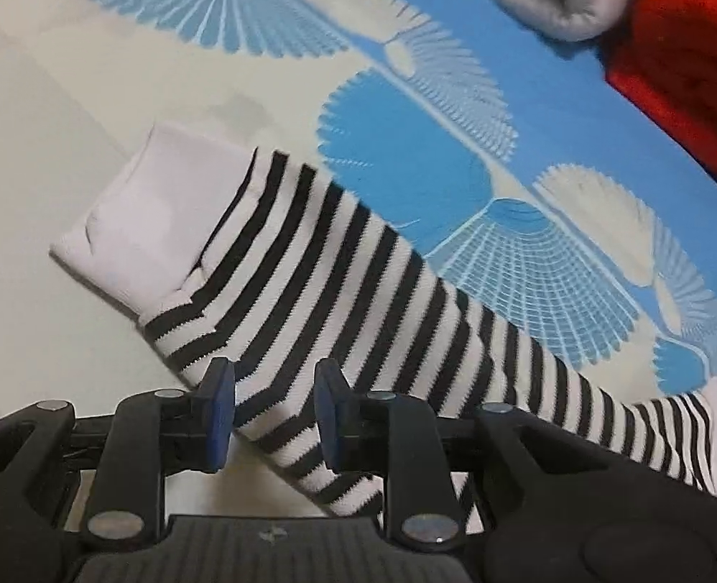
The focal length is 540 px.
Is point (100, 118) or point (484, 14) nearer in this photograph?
point (100, 118)

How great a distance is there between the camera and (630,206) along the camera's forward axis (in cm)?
46.0

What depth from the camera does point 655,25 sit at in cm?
54.2

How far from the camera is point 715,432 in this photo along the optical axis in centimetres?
31.4

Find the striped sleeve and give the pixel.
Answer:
[363, 307]

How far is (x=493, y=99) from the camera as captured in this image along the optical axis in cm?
44.6

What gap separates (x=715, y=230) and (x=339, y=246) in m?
0.53

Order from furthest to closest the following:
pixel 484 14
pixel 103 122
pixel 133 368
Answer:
pixel 484 14
pixel 103 122
pixel 133 368

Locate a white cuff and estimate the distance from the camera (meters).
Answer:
(147, 221), 0.236 meters

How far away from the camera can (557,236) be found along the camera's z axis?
379mm

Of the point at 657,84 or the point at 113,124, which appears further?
the point at 657,84

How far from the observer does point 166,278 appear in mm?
224

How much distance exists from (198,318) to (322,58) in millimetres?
244

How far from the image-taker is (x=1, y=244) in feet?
0.68

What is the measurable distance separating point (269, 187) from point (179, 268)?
62mm

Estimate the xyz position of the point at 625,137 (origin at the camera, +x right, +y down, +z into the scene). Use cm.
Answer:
(31.4, -16.7, 54.2)

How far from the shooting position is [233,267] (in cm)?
23.6

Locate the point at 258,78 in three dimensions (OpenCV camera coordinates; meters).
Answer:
(-0.065, -0.142, 0.333)

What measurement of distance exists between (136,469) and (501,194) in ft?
1.14
